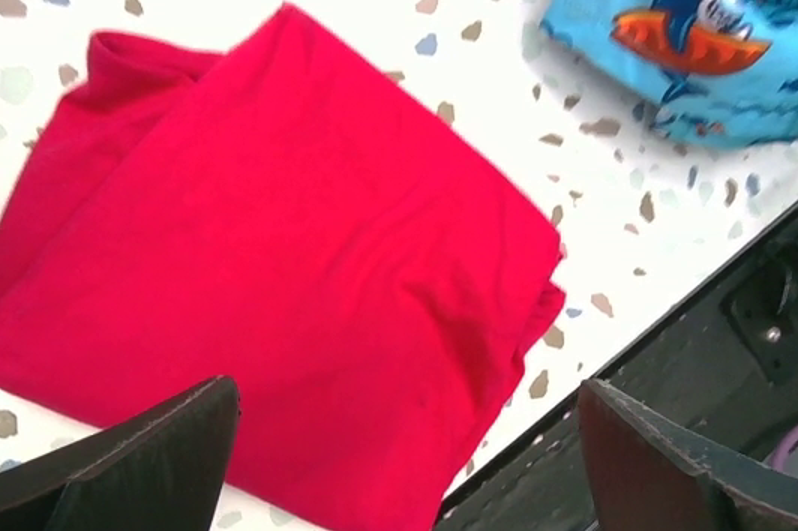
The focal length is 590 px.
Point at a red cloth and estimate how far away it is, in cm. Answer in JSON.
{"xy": [254, 215], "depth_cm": 28.8}
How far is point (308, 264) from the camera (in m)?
0.29
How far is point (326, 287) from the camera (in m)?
0.29
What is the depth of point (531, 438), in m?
0.34
